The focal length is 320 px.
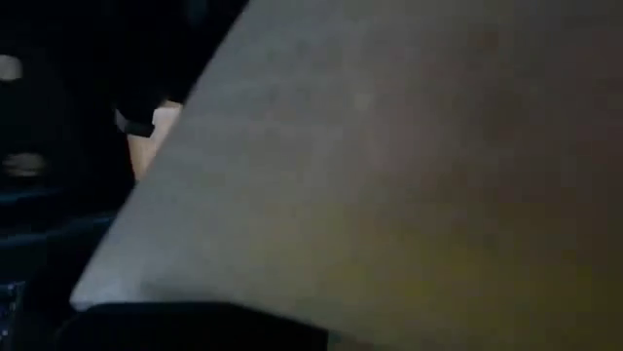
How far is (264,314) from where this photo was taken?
0.118ft

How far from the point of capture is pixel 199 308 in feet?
0.114
